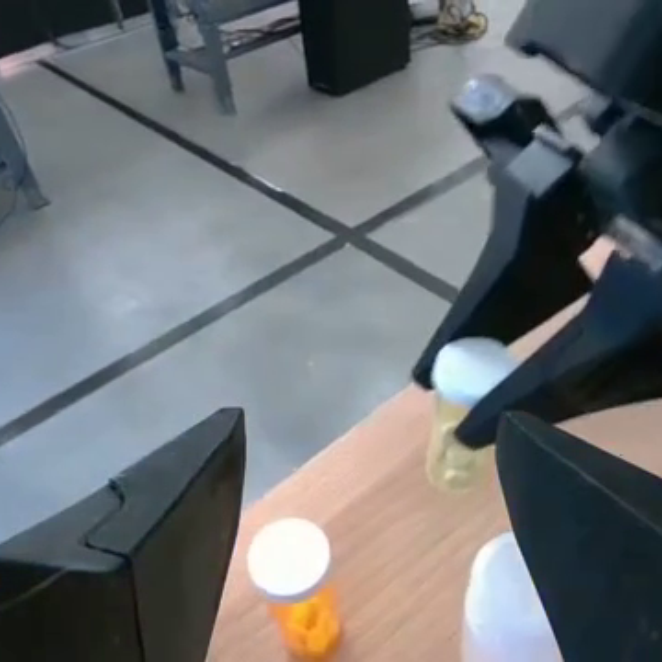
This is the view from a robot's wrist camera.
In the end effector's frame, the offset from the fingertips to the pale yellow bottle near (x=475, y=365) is 4cm to the right, 2cm down and 8cm forward.
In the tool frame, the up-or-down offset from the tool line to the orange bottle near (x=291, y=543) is 7cm down.
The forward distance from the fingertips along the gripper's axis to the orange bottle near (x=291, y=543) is 6cm.
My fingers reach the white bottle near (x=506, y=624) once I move 4cm to the right, 8cm down and 4cm forward.
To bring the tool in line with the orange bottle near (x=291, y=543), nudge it left.
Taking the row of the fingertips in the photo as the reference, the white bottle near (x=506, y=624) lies below it.
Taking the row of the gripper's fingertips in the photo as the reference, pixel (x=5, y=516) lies below it.
